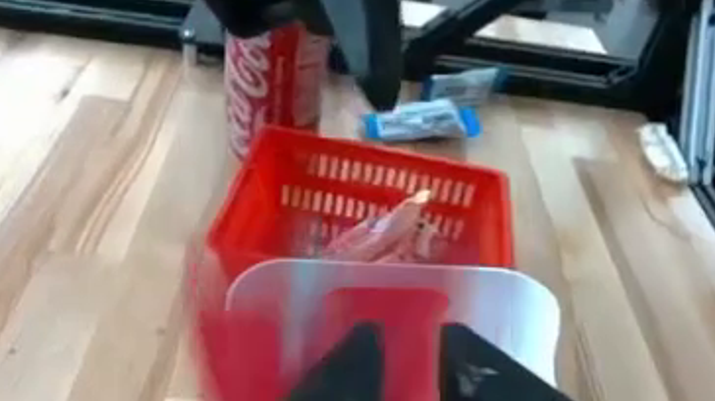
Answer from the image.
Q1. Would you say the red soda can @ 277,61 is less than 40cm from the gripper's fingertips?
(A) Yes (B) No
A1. A

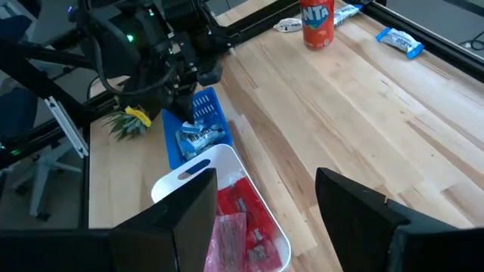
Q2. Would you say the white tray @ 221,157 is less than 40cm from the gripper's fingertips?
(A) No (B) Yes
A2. B

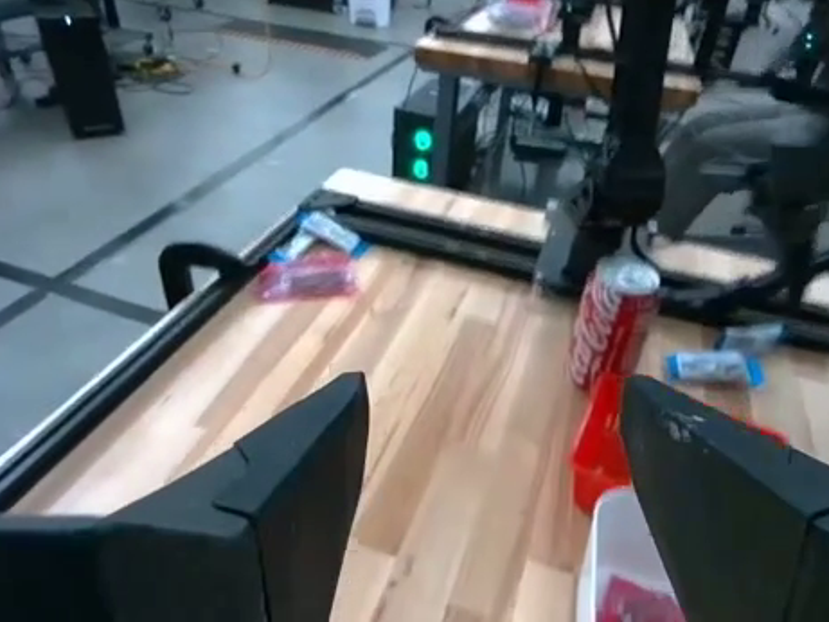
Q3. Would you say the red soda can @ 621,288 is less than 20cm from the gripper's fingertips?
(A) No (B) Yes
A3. A

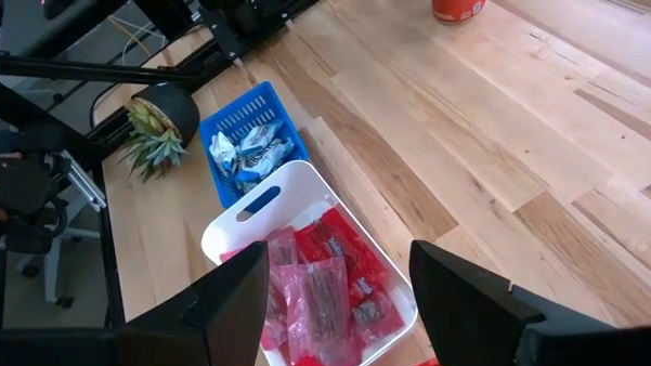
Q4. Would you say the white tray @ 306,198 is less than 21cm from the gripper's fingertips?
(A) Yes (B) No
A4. B

